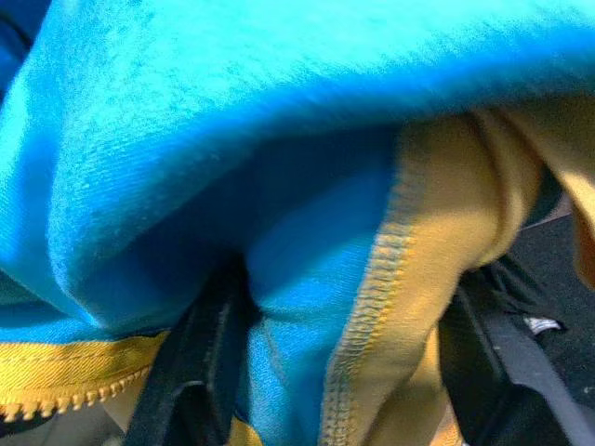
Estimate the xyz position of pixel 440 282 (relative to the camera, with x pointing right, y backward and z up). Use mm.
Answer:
(27, -70, -12)

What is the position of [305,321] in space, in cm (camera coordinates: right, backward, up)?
(0.2, -7.4, -2.0)

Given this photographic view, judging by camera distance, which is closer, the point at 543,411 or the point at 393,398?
the point at 543,411

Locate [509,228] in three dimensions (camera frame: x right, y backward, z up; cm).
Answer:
(3.9, -6.9, -0.2)

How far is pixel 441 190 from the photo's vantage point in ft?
0.212

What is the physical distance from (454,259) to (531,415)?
0.093 ft

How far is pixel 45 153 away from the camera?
0.078 metres

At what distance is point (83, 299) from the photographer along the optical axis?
71 millimetres

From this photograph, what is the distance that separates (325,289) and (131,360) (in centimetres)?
6.6

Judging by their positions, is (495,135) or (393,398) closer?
(495,135)

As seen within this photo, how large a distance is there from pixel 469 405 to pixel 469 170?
0.151 ft

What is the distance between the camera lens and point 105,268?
68 millimetres

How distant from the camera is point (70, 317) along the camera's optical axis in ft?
0.303

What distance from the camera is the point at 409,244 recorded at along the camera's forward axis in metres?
0.064

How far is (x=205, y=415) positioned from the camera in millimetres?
71

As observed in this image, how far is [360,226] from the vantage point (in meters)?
0.067

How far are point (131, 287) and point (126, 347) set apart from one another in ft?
0.101

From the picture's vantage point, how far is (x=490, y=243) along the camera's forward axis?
0.070m

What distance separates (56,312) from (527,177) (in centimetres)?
10.8
